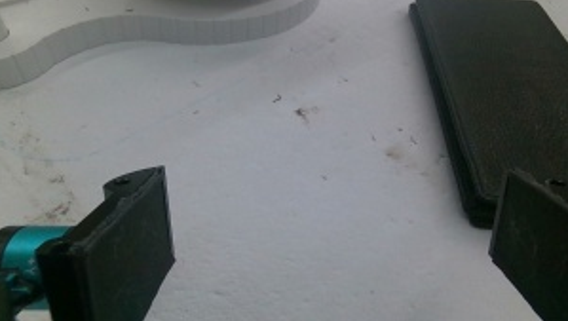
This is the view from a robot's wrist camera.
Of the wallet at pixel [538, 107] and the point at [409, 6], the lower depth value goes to the wallet at pixel [538, 107].
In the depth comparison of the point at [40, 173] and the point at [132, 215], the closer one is the point at [132, 215].
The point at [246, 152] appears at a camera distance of 7.6 inches.
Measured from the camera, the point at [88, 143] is 7.4 inches away.
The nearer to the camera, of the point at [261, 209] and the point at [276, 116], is the point at [261, 209].
